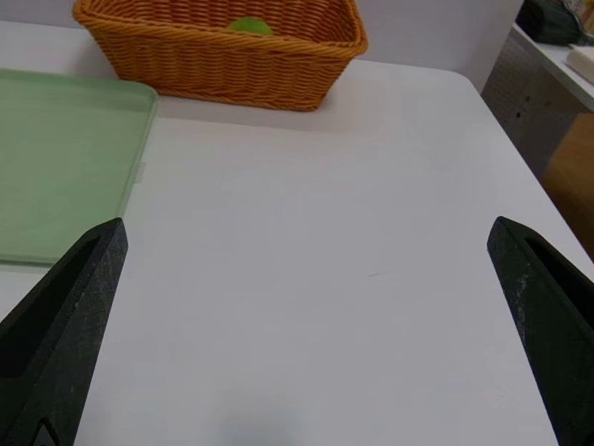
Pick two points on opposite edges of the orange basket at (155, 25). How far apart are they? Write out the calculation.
Physical span ≈ 26.4 cm
Edges: (101, 48), (366, 48)
Span in pixels = 366 - 101 = 265 px
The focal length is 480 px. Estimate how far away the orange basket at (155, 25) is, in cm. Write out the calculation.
Depth = focal length · physical span / span in pixels = 480 · 26.4 / 265 = 47.8 cm
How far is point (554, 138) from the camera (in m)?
1.500
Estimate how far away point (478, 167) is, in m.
0.497
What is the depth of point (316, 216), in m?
0.409
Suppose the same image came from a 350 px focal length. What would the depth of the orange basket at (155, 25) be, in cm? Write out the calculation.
Depth = focal length · physical span / span in pixels = 350 · 26.4 / 265 = 34.9 cm
